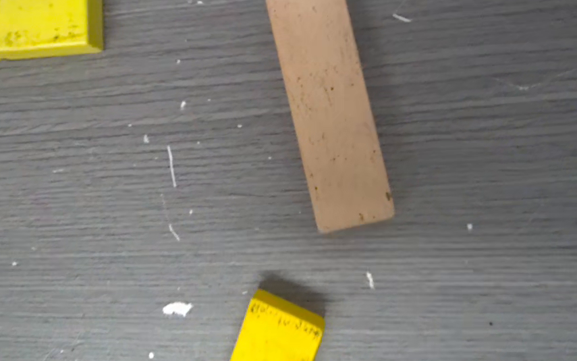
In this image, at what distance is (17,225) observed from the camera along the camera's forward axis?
0.675ft

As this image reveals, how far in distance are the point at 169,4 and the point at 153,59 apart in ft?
0.078

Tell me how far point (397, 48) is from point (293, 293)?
0.335 ft

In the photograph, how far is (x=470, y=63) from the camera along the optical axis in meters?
0.178

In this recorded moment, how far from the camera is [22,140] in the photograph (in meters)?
0.205

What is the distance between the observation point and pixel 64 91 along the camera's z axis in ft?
0.660

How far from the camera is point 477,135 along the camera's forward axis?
0.179 m

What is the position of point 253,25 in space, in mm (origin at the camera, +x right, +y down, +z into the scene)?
(-16, -61, 189)

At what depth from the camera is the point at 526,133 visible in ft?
0.577

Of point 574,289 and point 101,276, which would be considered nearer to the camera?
point 574,289

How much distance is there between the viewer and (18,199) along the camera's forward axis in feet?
0.674

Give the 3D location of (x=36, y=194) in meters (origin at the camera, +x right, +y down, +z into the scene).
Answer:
(-0.117, 0.006, 0.204)

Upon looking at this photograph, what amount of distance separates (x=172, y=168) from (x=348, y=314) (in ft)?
0.307

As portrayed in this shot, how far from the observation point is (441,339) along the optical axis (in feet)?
0.596

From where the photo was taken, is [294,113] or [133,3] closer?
[294,113]

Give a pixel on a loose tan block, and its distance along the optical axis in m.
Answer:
[328,102], 0.171 m

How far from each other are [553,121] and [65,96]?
0.204 m

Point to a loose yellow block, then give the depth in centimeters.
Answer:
[277,351], 17.6 centimeters
